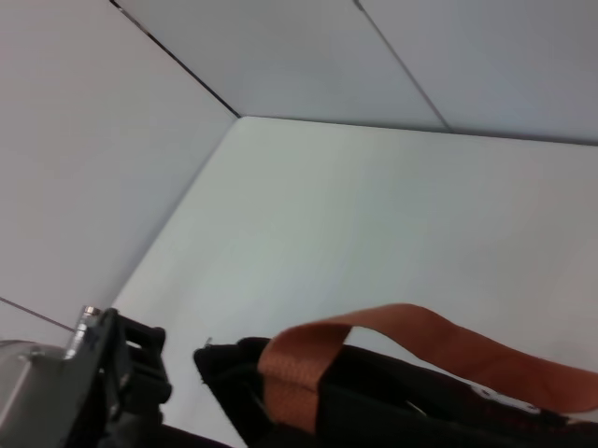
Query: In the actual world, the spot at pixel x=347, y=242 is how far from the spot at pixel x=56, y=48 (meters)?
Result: about 0.486 meters
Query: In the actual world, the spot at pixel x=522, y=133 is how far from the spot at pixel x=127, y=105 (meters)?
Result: about 0.565 meters
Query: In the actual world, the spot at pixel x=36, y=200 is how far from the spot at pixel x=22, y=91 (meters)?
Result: about 0.148 meters
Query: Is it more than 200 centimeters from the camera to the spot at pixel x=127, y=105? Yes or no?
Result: no
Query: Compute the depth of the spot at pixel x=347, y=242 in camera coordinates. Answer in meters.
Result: about 0.596 meters
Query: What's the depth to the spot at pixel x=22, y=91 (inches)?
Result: about 29.6 inches
